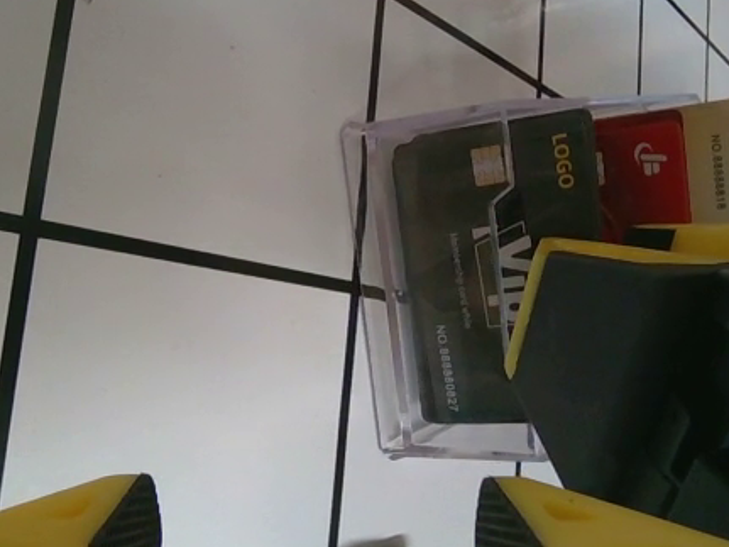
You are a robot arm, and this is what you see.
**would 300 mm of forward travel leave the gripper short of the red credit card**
no

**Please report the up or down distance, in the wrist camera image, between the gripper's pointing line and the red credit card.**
10 mm up

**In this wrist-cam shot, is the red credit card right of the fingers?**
yes

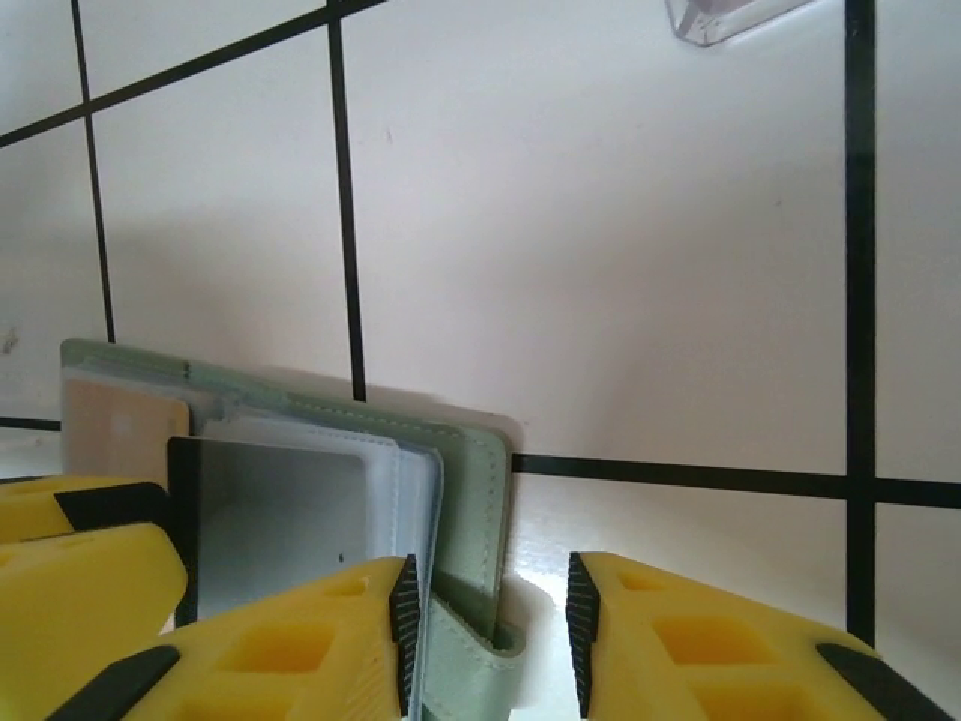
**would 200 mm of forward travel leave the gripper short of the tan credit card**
no

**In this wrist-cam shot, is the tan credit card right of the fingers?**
no

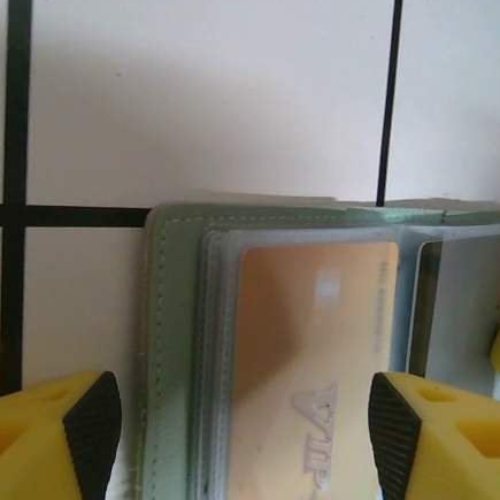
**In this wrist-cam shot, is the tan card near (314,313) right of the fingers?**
yes

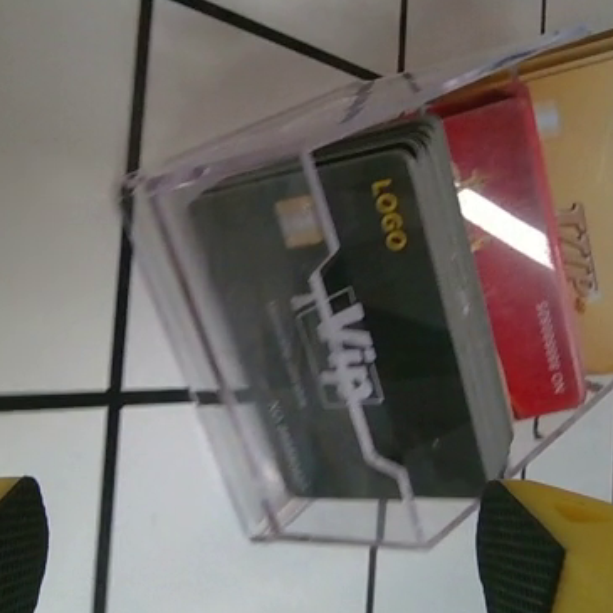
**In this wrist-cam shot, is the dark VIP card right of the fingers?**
yes

